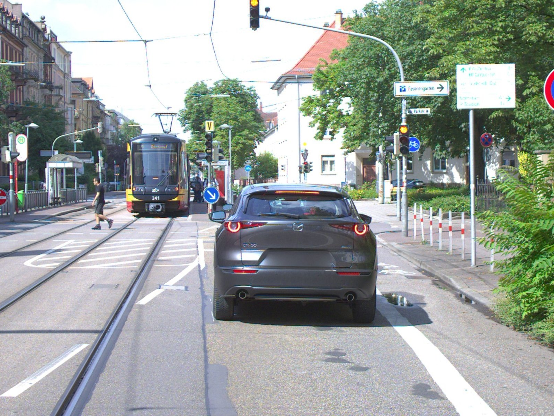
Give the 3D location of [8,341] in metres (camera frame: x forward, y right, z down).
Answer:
(11.13, -2.52, 1.25)

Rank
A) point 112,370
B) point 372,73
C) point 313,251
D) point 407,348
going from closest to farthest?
point 112,370 → point 407,348 → point 313,251 → point 372,73

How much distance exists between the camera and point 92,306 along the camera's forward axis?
46.5ft

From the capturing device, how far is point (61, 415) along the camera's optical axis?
7.80 meters

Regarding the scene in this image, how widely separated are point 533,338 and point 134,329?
4.17 m

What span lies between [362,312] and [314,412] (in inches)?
200

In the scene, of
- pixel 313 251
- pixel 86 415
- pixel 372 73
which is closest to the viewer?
pixel 86 415

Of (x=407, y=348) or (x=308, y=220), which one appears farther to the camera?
(x=308, y=220)

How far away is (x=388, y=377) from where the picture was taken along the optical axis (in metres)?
9.44

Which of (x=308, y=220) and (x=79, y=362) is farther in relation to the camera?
(x=308, y=220)

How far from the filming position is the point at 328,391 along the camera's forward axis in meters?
8.79

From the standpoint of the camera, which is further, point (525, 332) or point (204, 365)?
point (525, 332)

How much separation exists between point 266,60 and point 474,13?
86.2ft

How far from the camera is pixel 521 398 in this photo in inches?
345

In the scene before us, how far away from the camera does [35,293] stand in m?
16.1

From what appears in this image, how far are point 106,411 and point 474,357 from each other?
13.8 ft

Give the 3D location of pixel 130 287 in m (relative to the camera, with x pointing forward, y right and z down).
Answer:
(16.76, -2.08, 1.12)

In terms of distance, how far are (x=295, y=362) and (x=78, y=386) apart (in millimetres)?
2218

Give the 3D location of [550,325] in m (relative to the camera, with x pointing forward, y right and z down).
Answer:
(12.41, 2.85, 1.21)

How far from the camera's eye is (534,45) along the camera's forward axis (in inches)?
1561

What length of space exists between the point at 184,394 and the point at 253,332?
376cm

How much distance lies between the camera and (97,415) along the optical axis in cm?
766

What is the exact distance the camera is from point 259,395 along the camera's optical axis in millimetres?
8655
